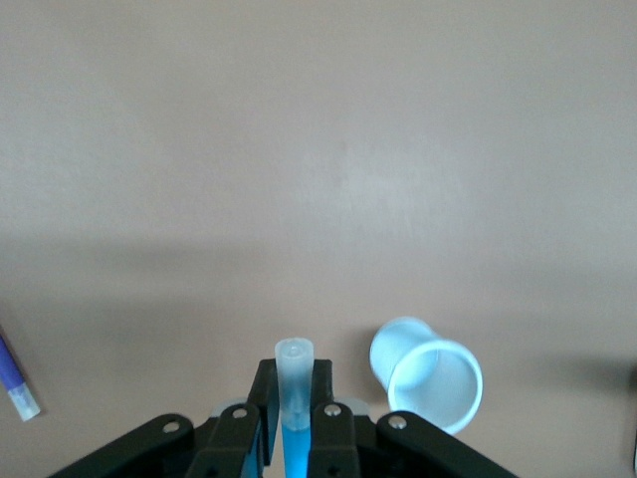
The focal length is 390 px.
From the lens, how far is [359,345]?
0.438 meters

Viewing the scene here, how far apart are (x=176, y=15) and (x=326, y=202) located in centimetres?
24.8

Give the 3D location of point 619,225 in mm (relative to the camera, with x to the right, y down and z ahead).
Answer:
(365, -18, 465)

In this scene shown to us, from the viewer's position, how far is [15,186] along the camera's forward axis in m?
0.387

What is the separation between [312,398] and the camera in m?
0.129

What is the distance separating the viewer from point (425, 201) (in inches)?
17.15

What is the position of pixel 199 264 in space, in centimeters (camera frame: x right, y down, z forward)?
(-13.0, 2.5, 41.2)

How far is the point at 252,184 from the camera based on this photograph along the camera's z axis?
0.413m

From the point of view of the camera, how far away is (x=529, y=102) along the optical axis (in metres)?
0.442

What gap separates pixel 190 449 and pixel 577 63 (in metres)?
0.546

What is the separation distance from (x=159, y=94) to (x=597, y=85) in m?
0.497

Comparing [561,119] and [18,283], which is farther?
[561,119]

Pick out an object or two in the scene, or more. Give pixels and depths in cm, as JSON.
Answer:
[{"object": "dark purple pen", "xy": [15, 382], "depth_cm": 38.9}, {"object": "sky-blue marker", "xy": [295, 365], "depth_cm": 14.9}, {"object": "light blue cup", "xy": [429, 376], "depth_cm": 43.5}]

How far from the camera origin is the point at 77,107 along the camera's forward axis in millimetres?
388

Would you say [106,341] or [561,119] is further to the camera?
[561,119]

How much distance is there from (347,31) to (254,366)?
1.248 ft

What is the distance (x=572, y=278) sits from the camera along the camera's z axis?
1.518 ft
